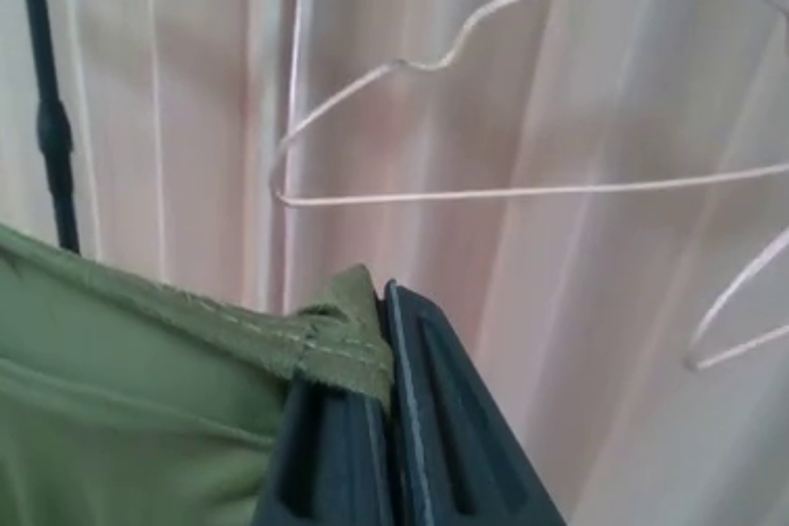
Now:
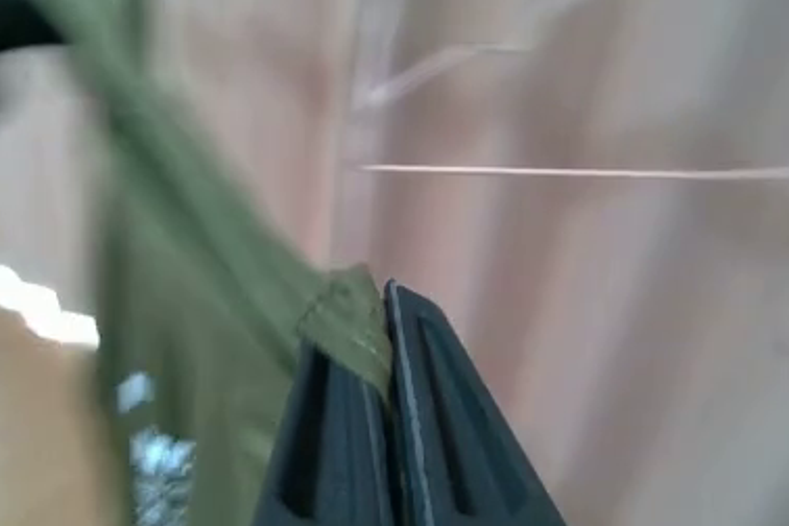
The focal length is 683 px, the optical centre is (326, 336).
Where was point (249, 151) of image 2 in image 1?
[173, 161]
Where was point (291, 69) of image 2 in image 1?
[210, 74]
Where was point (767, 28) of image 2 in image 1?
[692, 17]
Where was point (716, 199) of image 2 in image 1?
[652, 191]
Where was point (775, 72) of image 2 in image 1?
[703, 61]
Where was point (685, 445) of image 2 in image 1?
[635, 436]
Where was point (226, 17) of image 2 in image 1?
[137, 21]
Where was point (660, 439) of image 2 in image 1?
[610, 431]
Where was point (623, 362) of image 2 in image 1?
[569, 357]
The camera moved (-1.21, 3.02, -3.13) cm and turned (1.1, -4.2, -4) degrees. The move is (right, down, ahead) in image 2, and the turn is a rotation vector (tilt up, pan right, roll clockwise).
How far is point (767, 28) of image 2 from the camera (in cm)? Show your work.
In image 1: (692, 17)
Lens distortion: small
With the camera's turn undone = (692, 17) rotated by (-1.1, 4.2, 4) degrees = (778, 48)
Parallax in y = 48 - 28 = 20 px
Pixels from centre = 48 - 336 = -288 px
Depth = (focal length · move down - pixels from centre · move ahead) / parallax = (683 · 3.02 - (-288) · (-3.13)) / 20 = (2062.66 - 901.44) / 20 = 1161.22 / 20 = 58.1 cm
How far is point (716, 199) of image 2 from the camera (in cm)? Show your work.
In image 1: (652, 191)
Lens distortion: small
With the camera's turn undone = (652, 191) rotated by (-1.1, 4.2, 4) degrees = (724, 225)
Parallax in y = 225 - 199 = 26 px
Pixels from centre = 225 - 336 = -111 px
Depth = (focal length · move down - pixels from centre · move ahead) / parallax = (683 · 3.02 - (-111) · (-3.13)) / 26 = (2062.66 - 347.43) / 26 = 1715.23 / 26 = 66.0 cm
